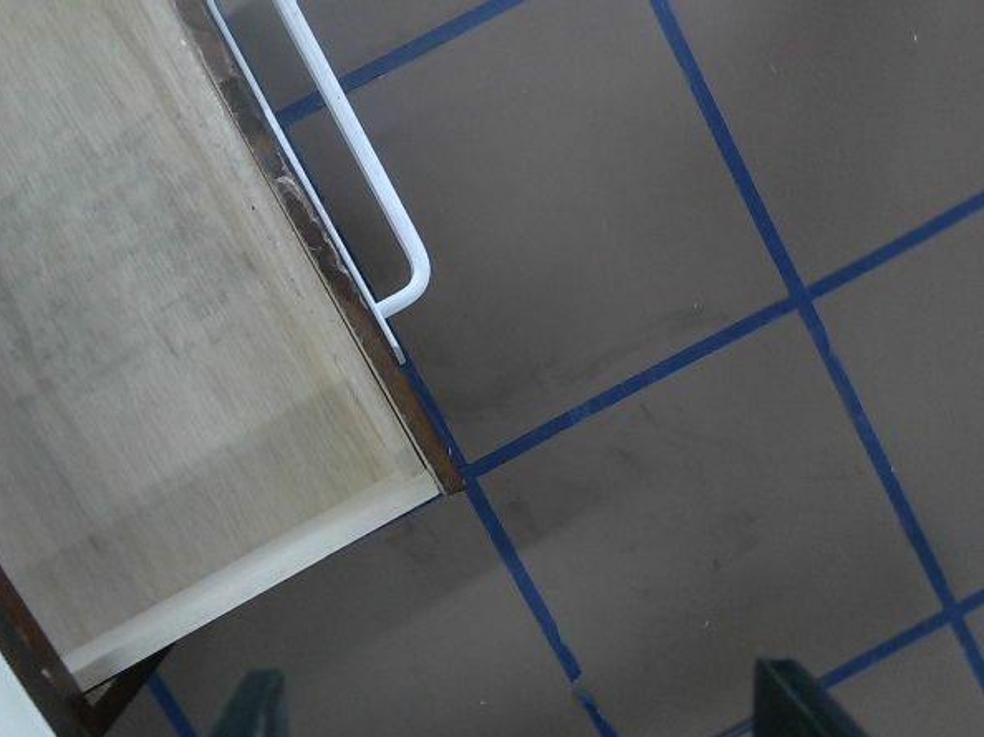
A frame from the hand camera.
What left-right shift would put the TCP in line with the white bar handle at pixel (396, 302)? 1.5 inches left
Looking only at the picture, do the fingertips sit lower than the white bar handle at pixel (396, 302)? yes
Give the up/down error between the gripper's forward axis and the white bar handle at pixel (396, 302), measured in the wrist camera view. 3.3 inches up
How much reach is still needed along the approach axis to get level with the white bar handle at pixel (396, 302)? 6.8 inches
